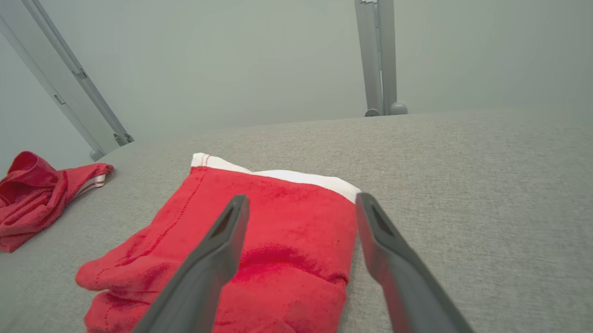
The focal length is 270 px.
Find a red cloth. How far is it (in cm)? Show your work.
Pixel: (37, 189)
Opposite edges: (8, 169), (50, 223)
Apparent size = sqrt((50 - 8)**2 + (223 - 169)**2) = 68 px
Real size ~ 9.2 cm
Distance from the camera = focal length * real size / apparent size = 270 * 9.2 / 68 = 36.5 cm
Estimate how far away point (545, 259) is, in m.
0.153
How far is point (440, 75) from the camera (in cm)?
52.9
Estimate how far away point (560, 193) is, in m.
0.184
